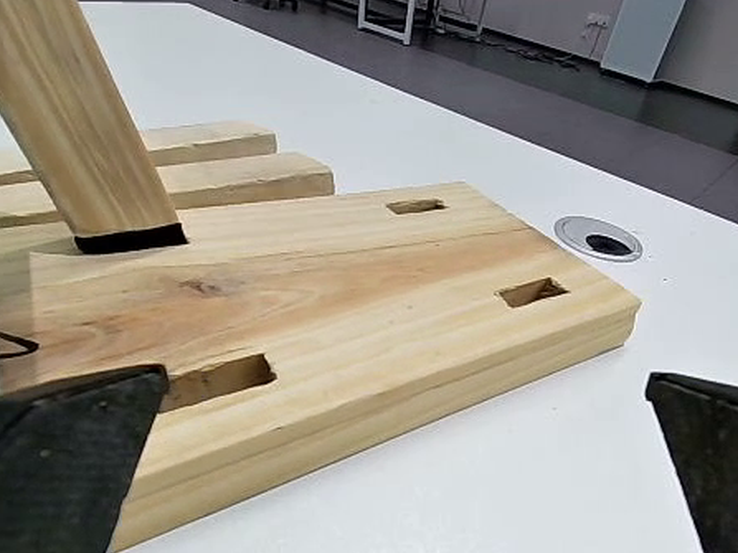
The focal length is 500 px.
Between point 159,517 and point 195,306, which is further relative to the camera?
point 195,306

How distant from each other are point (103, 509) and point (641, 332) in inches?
8.65

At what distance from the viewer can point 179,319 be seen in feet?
0.514

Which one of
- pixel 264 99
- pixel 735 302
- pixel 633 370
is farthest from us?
pixel 264 99

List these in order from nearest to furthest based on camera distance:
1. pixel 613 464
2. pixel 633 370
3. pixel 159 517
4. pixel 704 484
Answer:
1. pixel 704 484
2. pixel 159 517
3. pixel 613 464
4. pixel 633 370

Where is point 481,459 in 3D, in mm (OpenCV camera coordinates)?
(36, 59, 154)

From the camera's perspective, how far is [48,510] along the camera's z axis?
2.57 inches

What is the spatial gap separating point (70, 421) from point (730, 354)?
25.2 cm

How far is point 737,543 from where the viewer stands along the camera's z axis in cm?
6.3

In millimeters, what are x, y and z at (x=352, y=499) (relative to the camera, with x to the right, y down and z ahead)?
(-5, 65, 140)

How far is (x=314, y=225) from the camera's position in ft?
0.705

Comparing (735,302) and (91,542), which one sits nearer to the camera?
(91,542)

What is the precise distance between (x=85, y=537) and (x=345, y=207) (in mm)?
176

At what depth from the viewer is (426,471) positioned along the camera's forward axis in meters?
0.149

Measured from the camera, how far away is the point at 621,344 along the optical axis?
0.686 feet

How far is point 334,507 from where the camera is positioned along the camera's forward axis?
137 mm

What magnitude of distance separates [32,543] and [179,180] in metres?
0.198

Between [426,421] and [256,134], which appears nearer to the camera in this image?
[426,421]

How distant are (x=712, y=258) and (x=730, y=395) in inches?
10.58

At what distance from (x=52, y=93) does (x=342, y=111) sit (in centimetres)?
28.5

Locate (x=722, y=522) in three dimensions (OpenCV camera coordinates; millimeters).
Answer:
(53, 36, 67)

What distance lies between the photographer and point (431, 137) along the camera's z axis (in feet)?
1.319

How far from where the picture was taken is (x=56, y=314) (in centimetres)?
15.3
